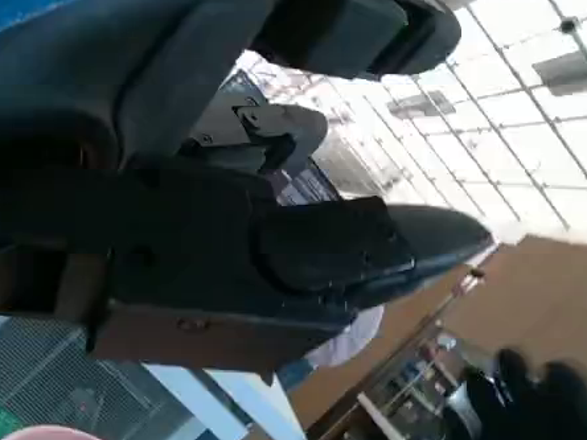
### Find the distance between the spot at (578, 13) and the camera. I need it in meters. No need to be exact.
About 2.45 m

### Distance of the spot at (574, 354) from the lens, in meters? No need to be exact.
About 2.26 m

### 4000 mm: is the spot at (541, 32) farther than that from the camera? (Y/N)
N

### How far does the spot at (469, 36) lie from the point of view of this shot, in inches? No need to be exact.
About 124 in

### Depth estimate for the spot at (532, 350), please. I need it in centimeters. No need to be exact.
About 244 cm

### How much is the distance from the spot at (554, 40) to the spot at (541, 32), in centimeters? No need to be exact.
About 8 cm

